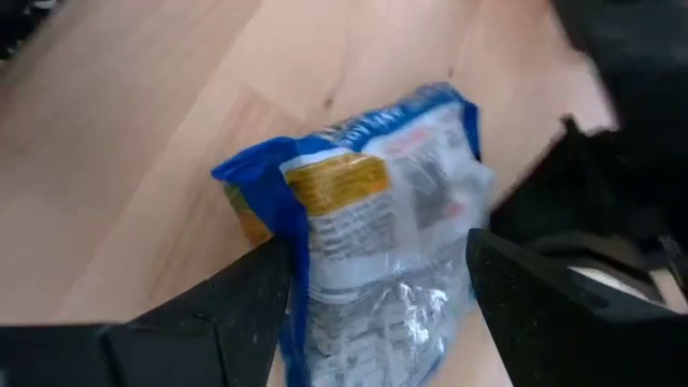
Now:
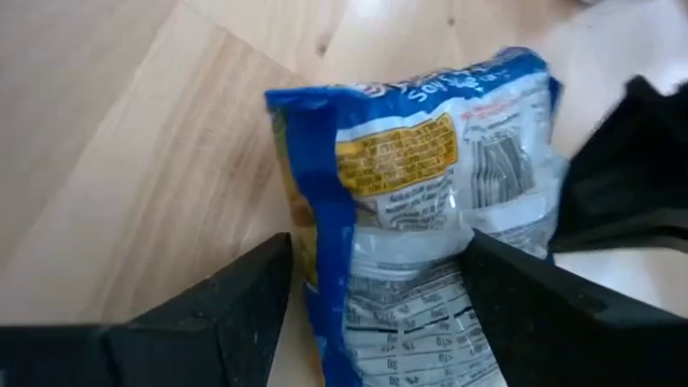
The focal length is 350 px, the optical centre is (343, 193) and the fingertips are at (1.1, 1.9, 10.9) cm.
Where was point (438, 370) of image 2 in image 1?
[377, 376]
